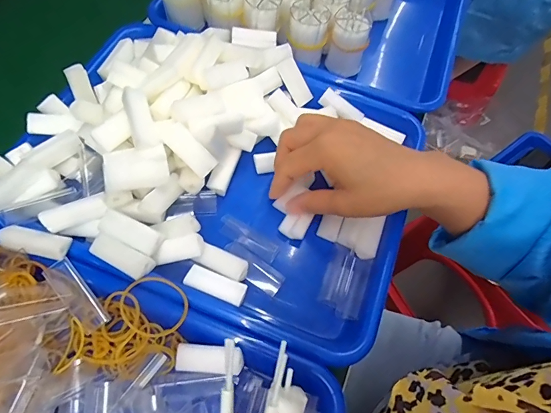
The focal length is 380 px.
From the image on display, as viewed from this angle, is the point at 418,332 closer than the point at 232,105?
No

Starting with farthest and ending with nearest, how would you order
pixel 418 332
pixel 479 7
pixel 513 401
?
pixel 479 7, pixel 418 332, pixel 513 401

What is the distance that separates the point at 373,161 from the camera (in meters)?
0.265

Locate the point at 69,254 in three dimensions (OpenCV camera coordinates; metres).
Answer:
(-0.154, 0.036, 0.279)

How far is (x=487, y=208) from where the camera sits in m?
0.265

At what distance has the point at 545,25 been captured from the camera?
1.057 m

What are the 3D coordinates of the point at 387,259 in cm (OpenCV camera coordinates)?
(9.0, 4.3, 30.2)

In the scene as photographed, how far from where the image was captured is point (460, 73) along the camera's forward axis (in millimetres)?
1315

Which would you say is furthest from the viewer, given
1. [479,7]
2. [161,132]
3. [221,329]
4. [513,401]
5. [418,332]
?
[479,7]

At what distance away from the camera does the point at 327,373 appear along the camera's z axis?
10.19 inches

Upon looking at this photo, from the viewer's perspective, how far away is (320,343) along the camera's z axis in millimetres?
273

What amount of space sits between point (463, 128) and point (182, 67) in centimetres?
112.9

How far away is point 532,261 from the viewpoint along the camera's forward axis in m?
0.271

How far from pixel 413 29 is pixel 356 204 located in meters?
0.400

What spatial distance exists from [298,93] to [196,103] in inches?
4.23

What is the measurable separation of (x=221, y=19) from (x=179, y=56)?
0.299 ft

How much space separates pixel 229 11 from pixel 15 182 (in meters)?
0.254

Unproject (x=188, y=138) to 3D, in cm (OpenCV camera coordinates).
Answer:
(-6.9, -5.4, 29.9)

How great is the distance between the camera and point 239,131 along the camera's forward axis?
32.5cm

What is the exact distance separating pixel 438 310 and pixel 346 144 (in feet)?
2.488

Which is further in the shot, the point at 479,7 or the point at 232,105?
the point at 479,7

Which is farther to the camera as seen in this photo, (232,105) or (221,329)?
(232,105)

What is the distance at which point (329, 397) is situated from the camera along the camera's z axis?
0.829 ft
